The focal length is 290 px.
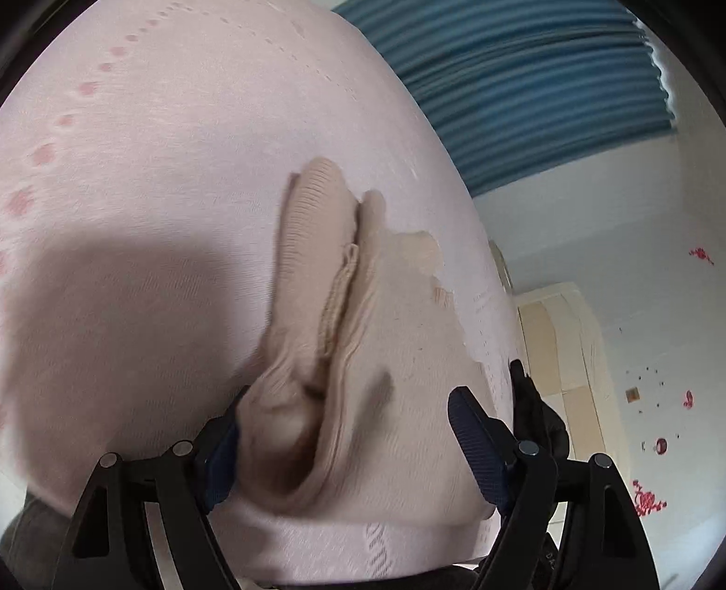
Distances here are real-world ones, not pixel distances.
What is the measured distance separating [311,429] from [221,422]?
0.162ft

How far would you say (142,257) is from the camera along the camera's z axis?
0.268 ft

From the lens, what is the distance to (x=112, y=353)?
6.6 centimetres

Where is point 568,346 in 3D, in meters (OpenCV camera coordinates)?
(1.339, 0.307, 1.498)

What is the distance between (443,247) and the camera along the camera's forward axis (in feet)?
1.55

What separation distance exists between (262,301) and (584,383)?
72.56 inches

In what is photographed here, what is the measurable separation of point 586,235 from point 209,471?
299.3cm

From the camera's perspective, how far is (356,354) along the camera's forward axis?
159mm

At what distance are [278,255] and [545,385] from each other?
71.49 inches

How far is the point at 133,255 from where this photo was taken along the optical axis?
78mm

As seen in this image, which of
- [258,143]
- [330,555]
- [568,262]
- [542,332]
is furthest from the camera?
[568,262]

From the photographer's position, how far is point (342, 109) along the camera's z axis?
0.30 meters

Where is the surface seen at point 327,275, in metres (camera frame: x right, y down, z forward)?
(-0.021, -0.012, 0.169)

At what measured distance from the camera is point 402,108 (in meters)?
0.67

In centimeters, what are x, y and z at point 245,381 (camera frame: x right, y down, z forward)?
(-5.0, 3.7, 11.2)

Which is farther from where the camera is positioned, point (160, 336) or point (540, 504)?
point (160, 336)

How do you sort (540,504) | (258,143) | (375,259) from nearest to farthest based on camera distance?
1. (540,504)
2. (258,143)
3. (375,259)

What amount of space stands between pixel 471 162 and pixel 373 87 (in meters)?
1.79

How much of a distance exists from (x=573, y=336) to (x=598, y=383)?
1.301ft

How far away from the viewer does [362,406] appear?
0.15 metres

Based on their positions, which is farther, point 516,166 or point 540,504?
point 516,166

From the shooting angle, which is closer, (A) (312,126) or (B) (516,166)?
(A) (312,126)

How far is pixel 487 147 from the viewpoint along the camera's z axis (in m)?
1.85
